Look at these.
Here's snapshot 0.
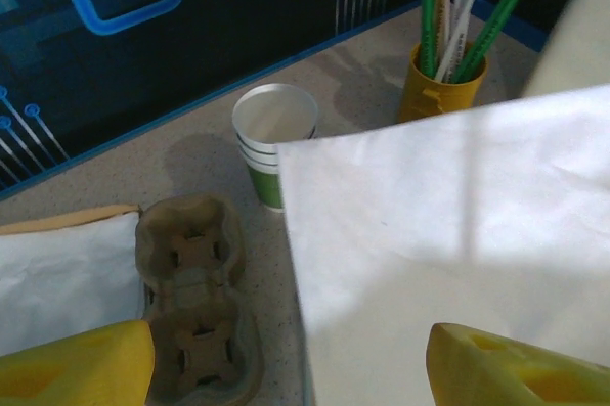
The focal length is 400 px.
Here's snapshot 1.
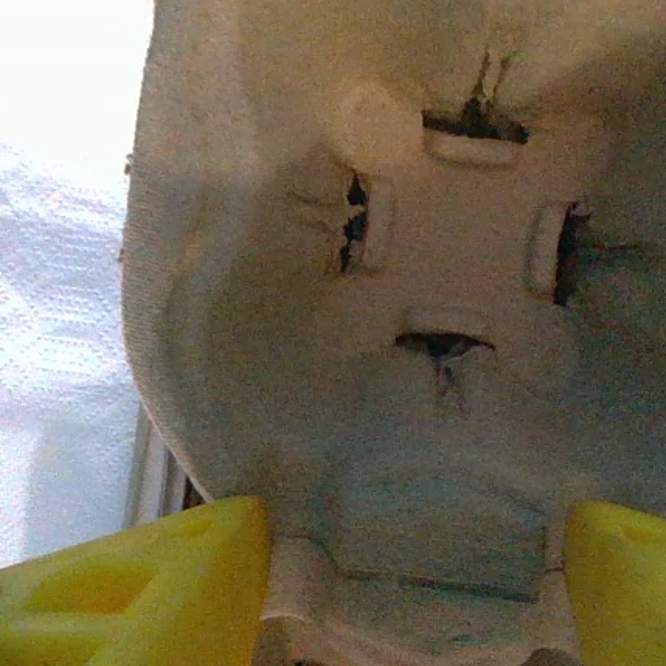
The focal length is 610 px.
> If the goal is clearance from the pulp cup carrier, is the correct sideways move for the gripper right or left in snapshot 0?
right
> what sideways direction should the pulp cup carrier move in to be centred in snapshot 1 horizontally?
left
